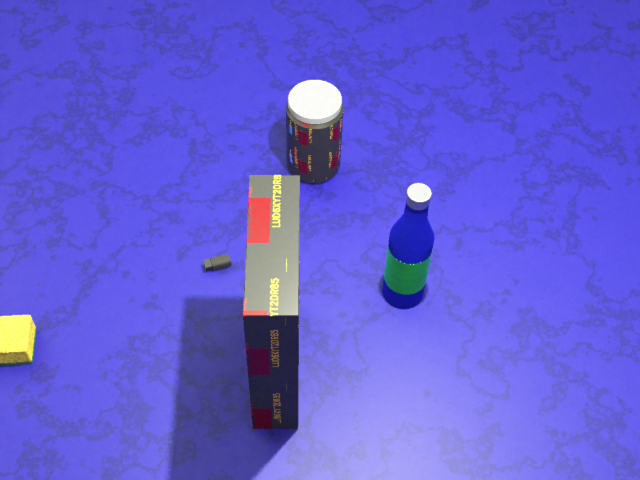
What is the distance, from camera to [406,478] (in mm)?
1233

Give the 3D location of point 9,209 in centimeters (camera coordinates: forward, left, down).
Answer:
(146.9, 47.2, -4.6)

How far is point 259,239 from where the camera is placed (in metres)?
1.092

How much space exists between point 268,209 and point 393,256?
0.243m

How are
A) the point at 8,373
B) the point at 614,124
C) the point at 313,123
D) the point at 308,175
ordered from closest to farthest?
the point at 8,373
the point at 313,123
the point at 308,175
the point at 614,124

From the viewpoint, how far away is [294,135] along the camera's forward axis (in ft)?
4.696

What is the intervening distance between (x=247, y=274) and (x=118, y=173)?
0.528 meters

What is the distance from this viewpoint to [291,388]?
1173mm

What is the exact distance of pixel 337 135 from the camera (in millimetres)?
1440

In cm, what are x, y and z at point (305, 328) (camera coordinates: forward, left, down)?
(135.8, 2.0, 12.4)

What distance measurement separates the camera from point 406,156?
1547mm

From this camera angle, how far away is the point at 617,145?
1.570 m

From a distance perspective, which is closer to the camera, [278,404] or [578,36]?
[278,404]

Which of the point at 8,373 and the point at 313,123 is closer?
the point at 8,373

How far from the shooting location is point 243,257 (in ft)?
4.680

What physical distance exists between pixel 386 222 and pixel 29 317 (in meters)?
0.537

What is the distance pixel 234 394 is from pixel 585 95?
798mm

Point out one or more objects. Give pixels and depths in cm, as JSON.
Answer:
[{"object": "jar", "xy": [314, 131], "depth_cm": 140.6}, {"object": "box", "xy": [272, 300], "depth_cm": 104.5}]
